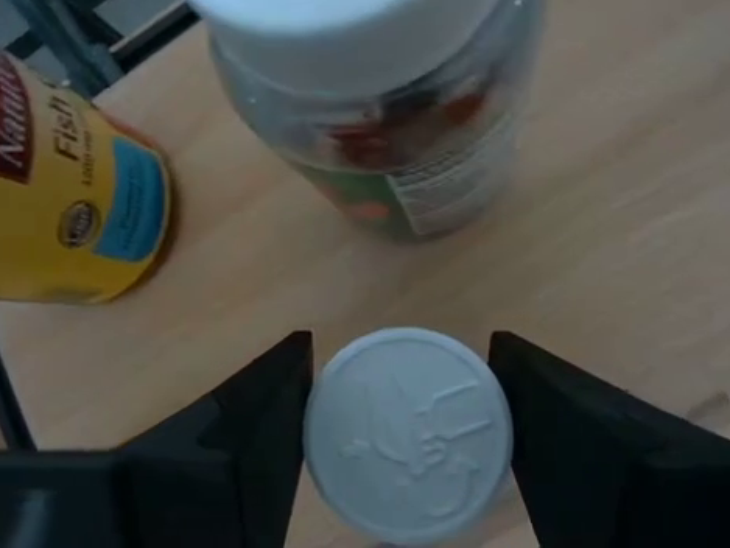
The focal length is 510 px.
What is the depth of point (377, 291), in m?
0.17
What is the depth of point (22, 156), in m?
0.12
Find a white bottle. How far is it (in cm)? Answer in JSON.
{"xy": [374, 73], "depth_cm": 6.7}
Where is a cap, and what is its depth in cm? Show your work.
Pixel: (408, 438)
Edges: (304, 436), (511, 436)
Span in the image = 511 − 304 = 207 px
Actual span ≈ 3.6 cm
Depth = focal length × actual span / span in the image = 510 × 3.6 / 207 = 8.9 cm
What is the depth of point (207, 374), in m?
0.18
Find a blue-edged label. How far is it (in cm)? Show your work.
Pixel: (134, 223)
Edges: (125, 261), (144, 150)
Span in the image = √((144 − 125)² + (261 − 150)²) = 113 px
Actual span ≈ 3.8 cm
Depth = focal length × actual span / span in the image = 510 × 3.8 / 113 = 17.2 cm
